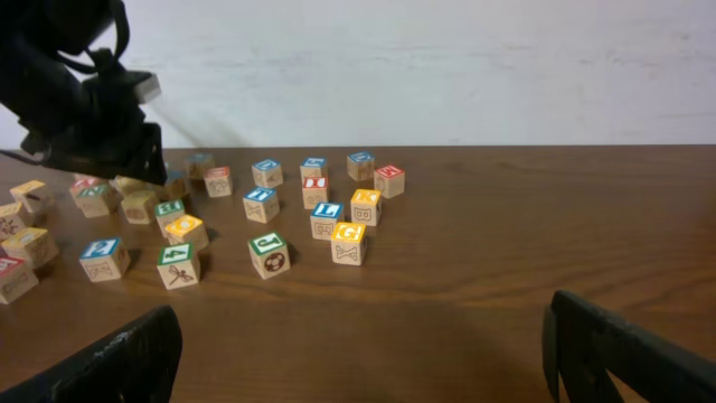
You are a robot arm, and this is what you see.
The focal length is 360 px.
Prompt: The point at x=79, y=101 further away than the point at x=198, y=183?
Response: No

Prompt: Please report the distance between the lens and the point at x=528, y=110. I need it in inches.
Response: 22.3

Prompt: Could you figure out which of the point at x=235, y=286 and the point at x=177, y=68 is farther away?
Response: point at x=177, y=68

Prompt: Guess how far the point at x=376, y=241 is from the lens. I need it in inches.
Response: 15.6

Prompt: How far does the camera sit from the point at x=36, y=233, in inches?
Response: 14.9

